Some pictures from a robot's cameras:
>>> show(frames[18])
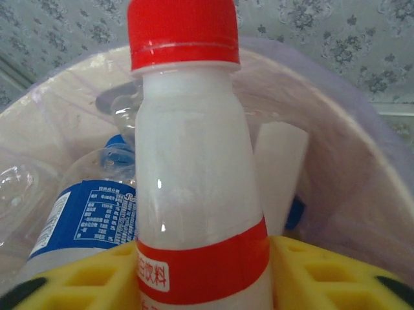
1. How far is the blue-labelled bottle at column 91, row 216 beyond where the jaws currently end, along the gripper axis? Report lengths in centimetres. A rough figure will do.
3 cm
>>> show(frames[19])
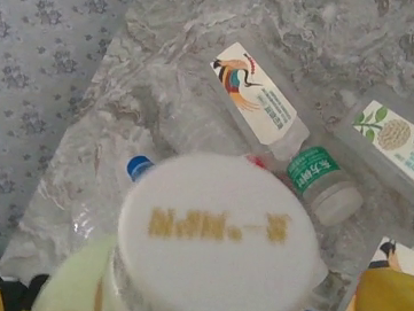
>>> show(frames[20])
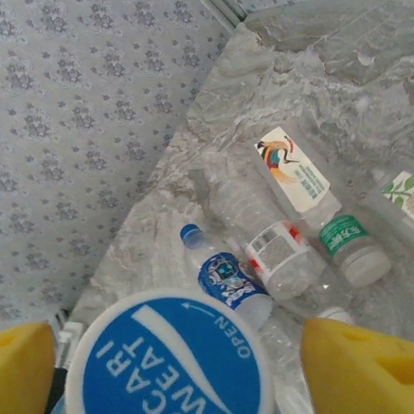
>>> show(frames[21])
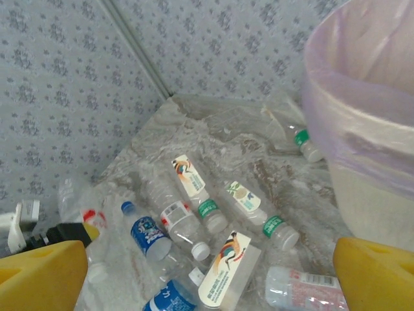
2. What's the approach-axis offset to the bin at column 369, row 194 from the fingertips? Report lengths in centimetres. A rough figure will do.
14 cm
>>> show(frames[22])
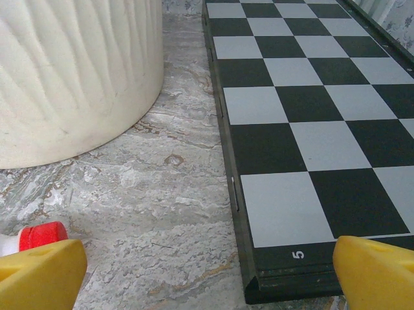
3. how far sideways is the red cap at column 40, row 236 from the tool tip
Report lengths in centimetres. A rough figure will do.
left by 9 cm
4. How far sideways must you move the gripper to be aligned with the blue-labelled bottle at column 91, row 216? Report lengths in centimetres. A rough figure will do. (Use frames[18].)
left by 6 cm
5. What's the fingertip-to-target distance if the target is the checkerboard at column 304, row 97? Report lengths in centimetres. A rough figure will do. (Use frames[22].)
14 cm
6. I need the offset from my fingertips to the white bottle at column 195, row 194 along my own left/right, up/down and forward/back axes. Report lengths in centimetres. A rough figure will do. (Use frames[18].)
left by 0 cm; up by 4 cm; back by 2 cm
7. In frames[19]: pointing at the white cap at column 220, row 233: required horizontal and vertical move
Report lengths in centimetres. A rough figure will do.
right by 1 cm; up by 3 cm
